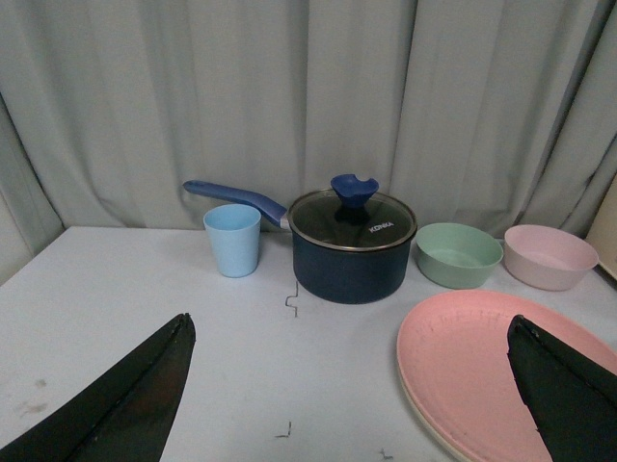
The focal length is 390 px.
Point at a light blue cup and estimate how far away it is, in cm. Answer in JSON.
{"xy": [234, 252], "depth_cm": 51.5}
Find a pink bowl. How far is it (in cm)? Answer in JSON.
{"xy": [543, 245], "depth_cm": 59.8}
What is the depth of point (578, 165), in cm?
54.6
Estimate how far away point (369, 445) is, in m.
0.34
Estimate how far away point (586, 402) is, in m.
0.07
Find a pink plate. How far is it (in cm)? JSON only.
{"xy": [457, 377], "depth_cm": 39.1}
